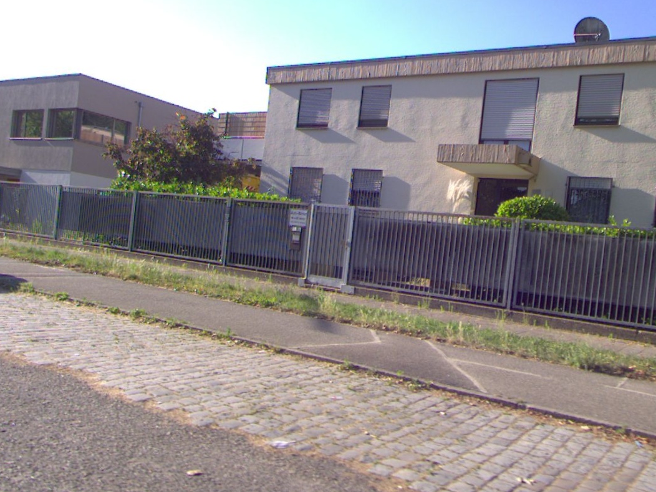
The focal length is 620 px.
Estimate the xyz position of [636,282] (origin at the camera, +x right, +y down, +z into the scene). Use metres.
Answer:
(5.80, 0.66, 11.02)

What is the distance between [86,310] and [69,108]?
24937 millimetres

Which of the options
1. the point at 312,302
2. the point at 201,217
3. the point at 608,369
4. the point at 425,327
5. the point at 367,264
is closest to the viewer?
the point at 608,369

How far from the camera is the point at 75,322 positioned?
27.4 ft

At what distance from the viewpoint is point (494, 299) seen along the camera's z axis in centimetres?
1349

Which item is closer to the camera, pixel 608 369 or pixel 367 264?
pixel 608 369

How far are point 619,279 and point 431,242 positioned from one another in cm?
413

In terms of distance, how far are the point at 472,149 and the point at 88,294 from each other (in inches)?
401

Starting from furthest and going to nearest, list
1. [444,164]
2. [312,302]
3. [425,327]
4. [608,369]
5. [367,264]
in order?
[444,164] → [367,264] → [312,302] → [425,327] → [608,369]

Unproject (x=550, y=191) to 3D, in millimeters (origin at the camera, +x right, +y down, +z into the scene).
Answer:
(6325, -1497, 16981)

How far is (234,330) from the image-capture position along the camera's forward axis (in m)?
8.26

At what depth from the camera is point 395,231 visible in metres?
14.4

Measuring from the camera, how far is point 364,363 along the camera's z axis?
6917 mm

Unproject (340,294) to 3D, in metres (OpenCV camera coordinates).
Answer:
(0.33, 1.14, 14.90)

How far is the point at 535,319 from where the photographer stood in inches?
472

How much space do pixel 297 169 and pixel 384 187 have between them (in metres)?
3.86

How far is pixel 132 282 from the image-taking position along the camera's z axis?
535 inches

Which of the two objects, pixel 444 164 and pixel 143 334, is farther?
pixel 444 164

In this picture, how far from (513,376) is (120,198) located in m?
16.7

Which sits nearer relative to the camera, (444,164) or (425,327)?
(425,327)

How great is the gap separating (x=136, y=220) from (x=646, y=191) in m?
15.1

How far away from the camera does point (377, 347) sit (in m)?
8.02

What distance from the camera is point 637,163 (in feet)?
51.1
